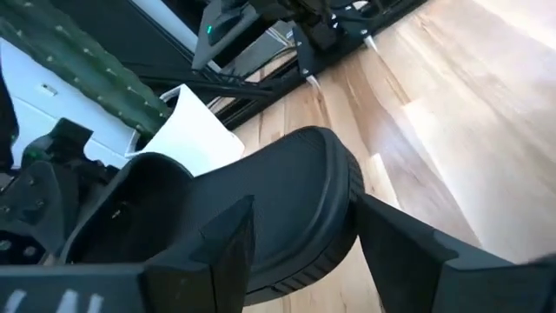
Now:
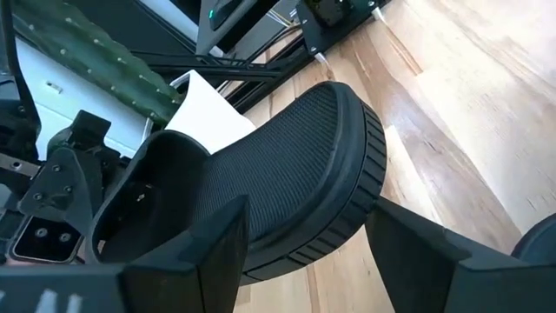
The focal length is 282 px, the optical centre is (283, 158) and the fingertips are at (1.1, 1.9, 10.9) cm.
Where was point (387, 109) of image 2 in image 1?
[374, 136]
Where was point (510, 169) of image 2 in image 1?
[490, 207]
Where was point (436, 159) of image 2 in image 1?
[419, 192]
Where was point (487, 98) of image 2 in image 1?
[471, 133]
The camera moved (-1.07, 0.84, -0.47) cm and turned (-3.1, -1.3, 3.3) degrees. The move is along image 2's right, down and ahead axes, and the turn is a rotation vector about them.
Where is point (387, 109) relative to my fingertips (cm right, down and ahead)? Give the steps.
Match in image 1: (374, 136)
Lens distortion: small
Corrected for the turn = (374, 136) rotated by (3.1, 1.3, -3.3) degrees = (380, 115)
Shift in x = 380 - 387 = -7 px, too small to triangulate
Estimated depth ≈ 33.5 cm
Right of the camera = (x - centre x) · depth / focal length = (387 - 283) · 33.5 / 282 = 12.4 cm
Down from the camera = (y - centre y) · depth / focal length = (109 - 158) · 33.5 / 282 = -5.8 cm
From the fingertips = (right, down, depth) - fingertips = (12.4, -5.8, 33.5) - (1.1, 1.9, 10.9) = (11.3, -7.7, 22.6) cm
Between the fingers? no
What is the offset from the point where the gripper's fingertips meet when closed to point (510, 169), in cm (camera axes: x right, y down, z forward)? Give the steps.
Match in image 1: (490, 207)
Lens distortion: small
Corrected for the turn = (490, 207) rotated by (3.1, 1.3, -3.3) degrees = (501, 180)
Shift in y = 180 - 169 = 11 px
Pixels from centre = 180 - 158 = 22 px
Depth = (focal length · move down - pixels from centre · move ahead) / shift = (282 · 0.84 - 22 · (-0.47)) / 11 = (236.88 - (-10.34)) / 11 = 247.22 / 11 = 22.5 cm
Right of the camera ≈ 18.3 cm
Down from the camera ≈ 0.9 cm
From the fingertips = (right, down, depth) - fingertips = (18.3, 0.9, 22.5) - (1.1, 1.9, 10.9) = (17.2, -1.0, 11.6) cm
Between the fingers? no
